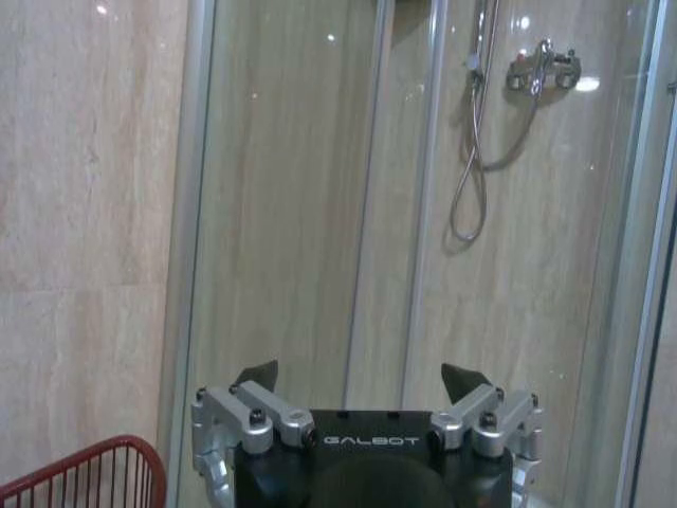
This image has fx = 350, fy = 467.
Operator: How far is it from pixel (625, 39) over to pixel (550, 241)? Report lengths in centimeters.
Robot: roughly 43.9 cm
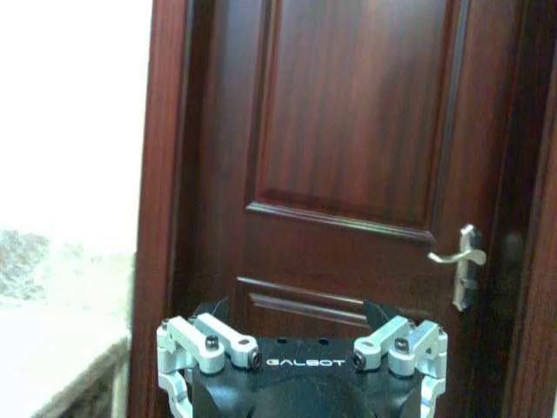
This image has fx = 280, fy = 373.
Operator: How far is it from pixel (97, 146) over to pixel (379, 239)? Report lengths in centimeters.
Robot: roughly 63.3 cm
